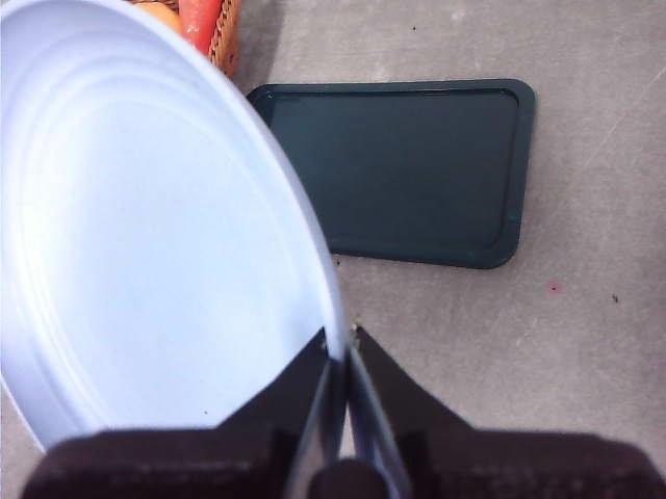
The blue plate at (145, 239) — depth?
The blue plate at (145, 239) sits about 0.176 meters away.
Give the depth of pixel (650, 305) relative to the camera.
The depth is 0.304 meters.
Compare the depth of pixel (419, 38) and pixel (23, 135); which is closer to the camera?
Looks like pixel (23, 135).
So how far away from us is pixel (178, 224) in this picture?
Approximately 0.165 meters.
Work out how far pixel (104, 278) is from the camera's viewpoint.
About 0.193 meters from the camera.
